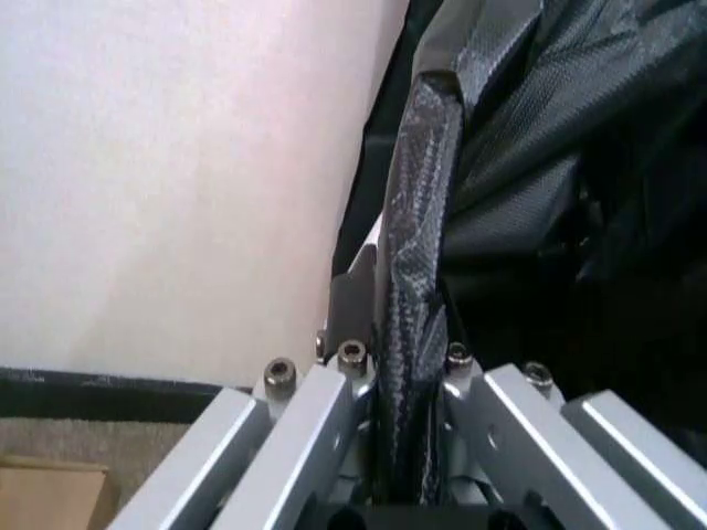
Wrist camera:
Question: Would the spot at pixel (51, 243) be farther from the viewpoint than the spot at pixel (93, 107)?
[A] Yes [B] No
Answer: [A] Yes

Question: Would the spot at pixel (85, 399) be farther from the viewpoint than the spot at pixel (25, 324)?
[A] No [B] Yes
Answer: [B] Yes

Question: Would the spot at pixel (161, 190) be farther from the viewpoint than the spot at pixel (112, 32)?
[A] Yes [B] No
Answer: [A] Yes

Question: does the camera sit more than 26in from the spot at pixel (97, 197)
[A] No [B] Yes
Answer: [A] No

